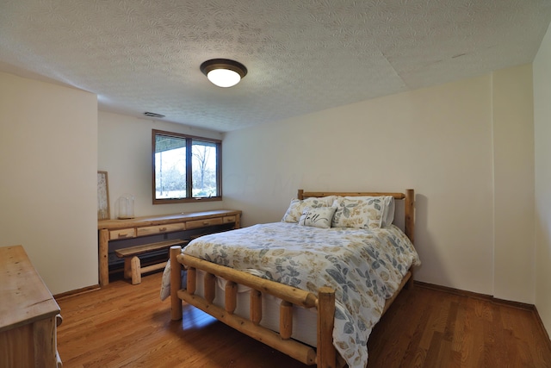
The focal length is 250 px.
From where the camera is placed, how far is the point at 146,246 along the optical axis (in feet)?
11.0

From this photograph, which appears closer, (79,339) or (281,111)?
(79,339)

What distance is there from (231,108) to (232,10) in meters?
1.88

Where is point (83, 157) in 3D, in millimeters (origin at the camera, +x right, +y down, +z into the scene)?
(-2124, -295, 2725)

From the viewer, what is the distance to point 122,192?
3.57 metres

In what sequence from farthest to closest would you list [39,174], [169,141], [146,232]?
1. [169,141]
2. [146,232]
3. [39,174]

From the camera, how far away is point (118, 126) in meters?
3.53

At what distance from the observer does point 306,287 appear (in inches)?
56.1

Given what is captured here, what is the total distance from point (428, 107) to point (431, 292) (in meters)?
2.00

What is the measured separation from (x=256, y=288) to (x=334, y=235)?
98 centimetres

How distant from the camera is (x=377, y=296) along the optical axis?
1675mm

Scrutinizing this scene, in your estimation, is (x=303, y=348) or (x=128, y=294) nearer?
(x=303, y=348)

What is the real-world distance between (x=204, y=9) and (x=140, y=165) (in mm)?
2925

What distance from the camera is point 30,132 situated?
2414 millimetres

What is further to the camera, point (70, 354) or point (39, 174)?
point (39, 174)

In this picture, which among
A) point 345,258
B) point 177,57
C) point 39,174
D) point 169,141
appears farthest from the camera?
point 169,141

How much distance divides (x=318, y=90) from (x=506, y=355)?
2.68 meters

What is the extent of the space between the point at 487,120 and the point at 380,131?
3.26 ft

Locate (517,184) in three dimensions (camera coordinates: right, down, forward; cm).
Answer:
(218, 1, 222)

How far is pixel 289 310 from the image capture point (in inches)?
56.5

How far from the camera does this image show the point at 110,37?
1.72 m

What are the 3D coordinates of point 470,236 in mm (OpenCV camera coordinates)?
(1961, 528, 2482)

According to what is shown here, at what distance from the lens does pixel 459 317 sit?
6.96 feet
